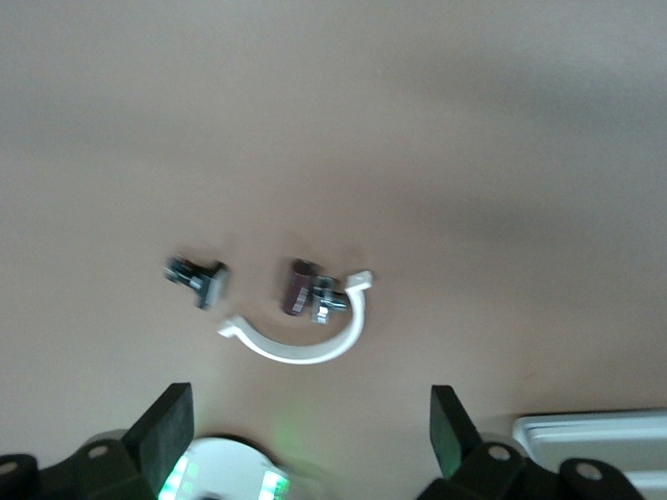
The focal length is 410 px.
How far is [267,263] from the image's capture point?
462mm

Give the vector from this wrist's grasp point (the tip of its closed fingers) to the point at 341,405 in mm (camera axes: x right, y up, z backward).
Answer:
(17, -157, -420)

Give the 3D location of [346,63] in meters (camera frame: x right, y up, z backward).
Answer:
(0.008, 0.166, -0.348)

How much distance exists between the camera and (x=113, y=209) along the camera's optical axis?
0.437 metres

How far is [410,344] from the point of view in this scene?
51.3 centimetres

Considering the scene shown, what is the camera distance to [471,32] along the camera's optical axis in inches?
13.00

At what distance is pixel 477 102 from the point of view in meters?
0.358

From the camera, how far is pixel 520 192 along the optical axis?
399 millimetres

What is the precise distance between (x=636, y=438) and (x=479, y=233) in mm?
394

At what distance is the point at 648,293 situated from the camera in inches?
17.81

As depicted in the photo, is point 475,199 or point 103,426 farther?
point 103,426

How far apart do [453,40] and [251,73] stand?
175mm

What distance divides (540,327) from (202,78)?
460 mm

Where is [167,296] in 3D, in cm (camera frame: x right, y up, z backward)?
(-20.9, -5.2, -49.6)

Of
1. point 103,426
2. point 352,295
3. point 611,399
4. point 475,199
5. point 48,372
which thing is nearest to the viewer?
point 475,199

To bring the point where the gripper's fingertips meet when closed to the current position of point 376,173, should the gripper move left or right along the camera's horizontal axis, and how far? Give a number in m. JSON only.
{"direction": "right", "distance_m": 0.050}

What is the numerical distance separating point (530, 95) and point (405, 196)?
0.463ft

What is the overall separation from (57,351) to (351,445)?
45.0cm

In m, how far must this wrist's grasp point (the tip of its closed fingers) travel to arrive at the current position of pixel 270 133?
0.287

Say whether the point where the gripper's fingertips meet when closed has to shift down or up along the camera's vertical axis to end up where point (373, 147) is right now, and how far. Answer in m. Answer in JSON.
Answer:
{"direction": "up", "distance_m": 0.164}

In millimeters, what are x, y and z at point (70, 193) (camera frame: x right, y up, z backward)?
(-285, 66, -429)

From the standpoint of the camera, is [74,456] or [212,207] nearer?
[74,456]

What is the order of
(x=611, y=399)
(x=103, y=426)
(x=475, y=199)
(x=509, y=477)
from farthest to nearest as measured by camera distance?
(x=103, y=426) → (x=611, y=399) → (x=475, y=199) → (x=509, y=477)

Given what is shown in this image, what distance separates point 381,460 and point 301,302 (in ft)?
1.168

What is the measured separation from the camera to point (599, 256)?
0.431 m

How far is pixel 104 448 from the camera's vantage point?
0.105 metres

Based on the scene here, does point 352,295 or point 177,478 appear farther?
point 177,478
